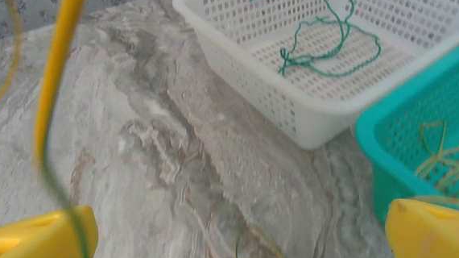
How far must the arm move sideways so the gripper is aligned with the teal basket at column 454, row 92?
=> 22 centimeters right
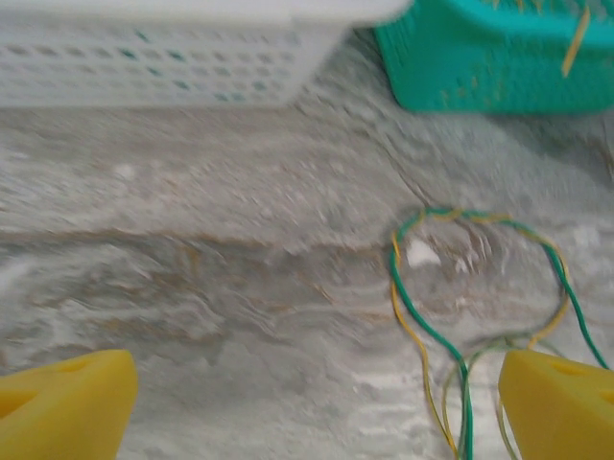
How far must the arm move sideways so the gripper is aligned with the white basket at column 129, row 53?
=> 8 centimeters left
